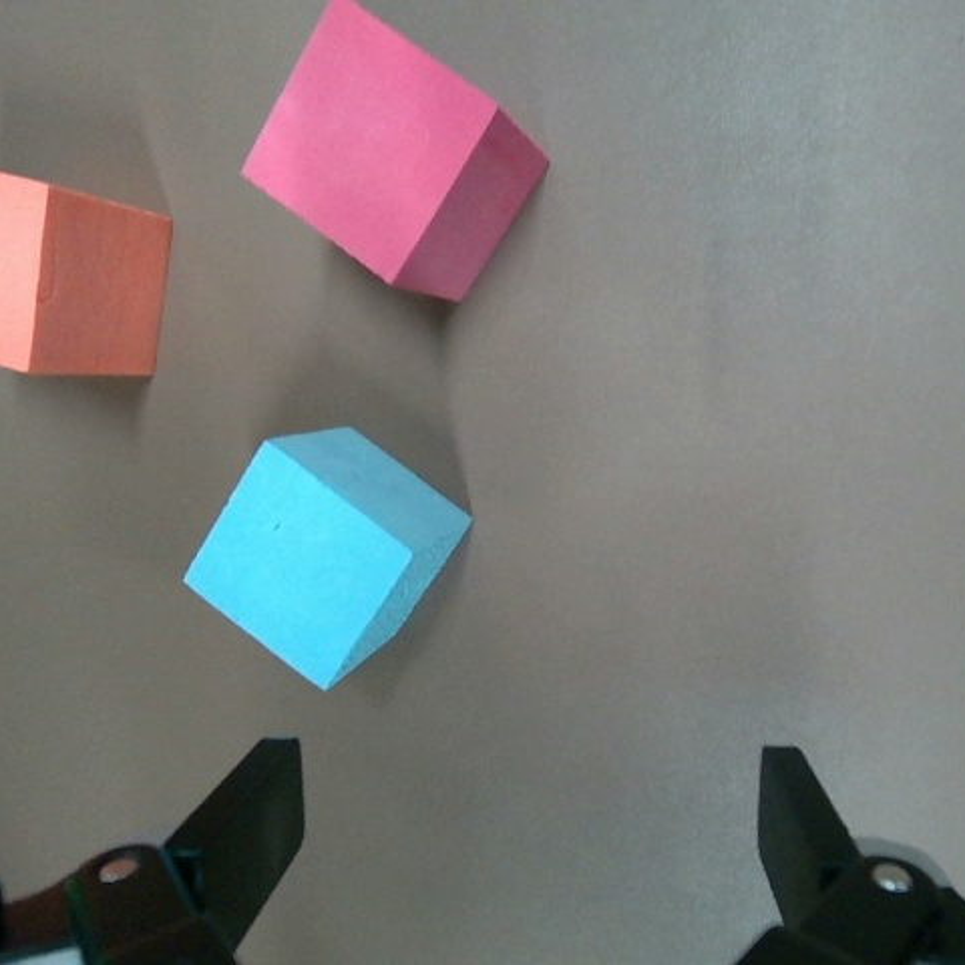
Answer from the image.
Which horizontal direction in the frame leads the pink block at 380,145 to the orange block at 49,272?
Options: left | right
left
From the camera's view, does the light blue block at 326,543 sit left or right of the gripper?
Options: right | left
left
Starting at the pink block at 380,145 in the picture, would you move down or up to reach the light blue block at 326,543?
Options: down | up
down
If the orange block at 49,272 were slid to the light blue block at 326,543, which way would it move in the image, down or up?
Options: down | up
down
